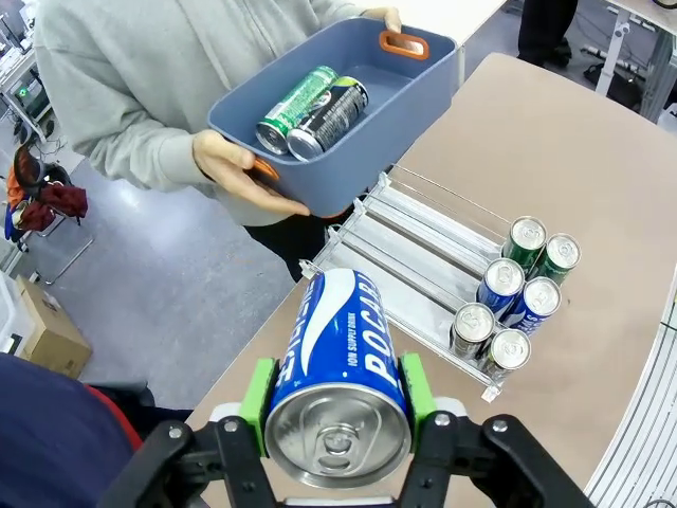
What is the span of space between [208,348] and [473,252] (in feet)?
4.395

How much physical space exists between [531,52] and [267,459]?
92.31 inches

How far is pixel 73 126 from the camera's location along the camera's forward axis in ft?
1.403

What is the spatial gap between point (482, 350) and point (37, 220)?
259.6cm

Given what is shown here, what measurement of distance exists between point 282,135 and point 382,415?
1.236 feet

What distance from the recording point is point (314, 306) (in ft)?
0.543

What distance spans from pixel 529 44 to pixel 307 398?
238.4 cm

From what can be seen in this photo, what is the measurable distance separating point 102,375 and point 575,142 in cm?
213.9

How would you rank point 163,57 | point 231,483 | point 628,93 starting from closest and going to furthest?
point 231,483 → point 163,57 → point 628,93

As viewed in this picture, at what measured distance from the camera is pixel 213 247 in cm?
184.7

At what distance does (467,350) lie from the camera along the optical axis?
0.488m

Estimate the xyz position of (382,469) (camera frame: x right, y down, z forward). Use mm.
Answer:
(15, 73, 117)

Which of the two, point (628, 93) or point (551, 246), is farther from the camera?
point (628, 93)

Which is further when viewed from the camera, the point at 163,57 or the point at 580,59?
the point at 580,59

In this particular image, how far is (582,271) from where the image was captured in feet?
1.866

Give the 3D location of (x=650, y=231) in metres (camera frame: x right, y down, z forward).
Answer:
(0.604, -0.050, 0.567)

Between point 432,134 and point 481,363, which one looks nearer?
point 481,363

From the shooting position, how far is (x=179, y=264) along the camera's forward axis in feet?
6.031

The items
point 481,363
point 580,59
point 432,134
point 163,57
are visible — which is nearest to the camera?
point 163,57

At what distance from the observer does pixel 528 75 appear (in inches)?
31.39

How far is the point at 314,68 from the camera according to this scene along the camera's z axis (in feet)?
1.588

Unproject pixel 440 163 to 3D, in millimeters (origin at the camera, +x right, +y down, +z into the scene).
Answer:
(198, -185, 721)

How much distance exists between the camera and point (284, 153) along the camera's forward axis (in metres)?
0.448
